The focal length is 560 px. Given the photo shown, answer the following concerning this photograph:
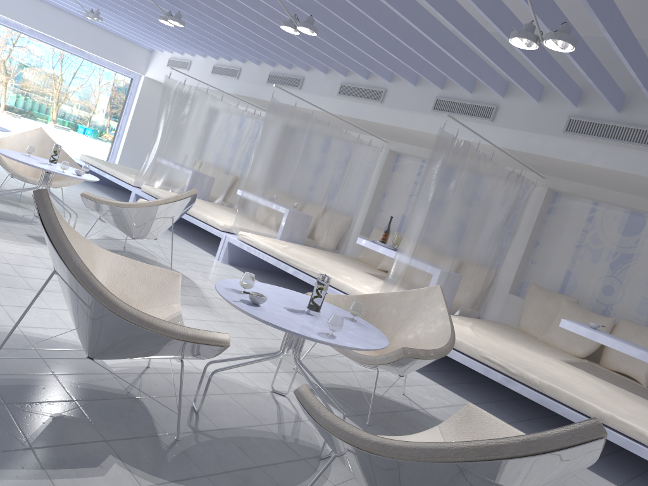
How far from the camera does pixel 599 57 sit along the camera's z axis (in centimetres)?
473

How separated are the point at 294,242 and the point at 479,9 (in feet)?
12.7

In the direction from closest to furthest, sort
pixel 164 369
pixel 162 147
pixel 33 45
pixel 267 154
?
pixel 164 369 < pixel 267 154 < pixel 162 147 < pixel 33 45

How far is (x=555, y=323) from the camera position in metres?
5.38

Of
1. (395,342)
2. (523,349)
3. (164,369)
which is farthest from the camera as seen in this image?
(523,349)

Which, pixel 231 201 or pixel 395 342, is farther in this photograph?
pixel 231 201

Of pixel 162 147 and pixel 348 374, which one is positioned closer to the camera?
pixel 348 374

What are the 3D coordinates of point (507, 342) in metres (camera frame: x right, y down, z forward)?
(1.51, 0.82, 4.62)

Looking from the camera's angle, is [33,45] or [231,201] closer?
[231,201]

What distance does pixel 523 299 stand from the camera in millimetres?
5837

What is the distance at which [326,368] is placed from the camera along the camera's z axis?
3.65 meters

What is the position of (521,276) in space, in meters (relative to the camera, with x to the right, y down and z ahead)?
(2.12, 0.36, 6.05)

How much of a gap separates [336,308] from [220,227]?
353 cm

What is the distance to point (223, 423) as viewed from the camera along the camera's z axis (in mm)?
2414

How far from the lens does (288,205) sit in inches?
259

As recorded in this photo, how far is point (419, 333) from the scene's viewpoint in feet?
11.1

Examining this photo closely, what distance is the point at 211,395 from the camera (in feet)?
8.70

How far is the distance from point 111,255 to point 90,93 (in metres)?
9.88

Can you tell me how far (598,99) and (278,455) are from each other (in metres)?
4.00

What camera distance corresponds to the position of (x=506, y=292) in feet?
19.6

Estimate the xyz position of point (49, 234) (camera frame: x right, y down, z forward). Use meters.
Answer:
(-0.95, -0.03, 1.94)

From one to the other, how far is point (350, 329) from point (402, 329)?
1043 mm

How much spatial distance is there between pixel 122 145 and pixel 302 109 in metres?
4.42
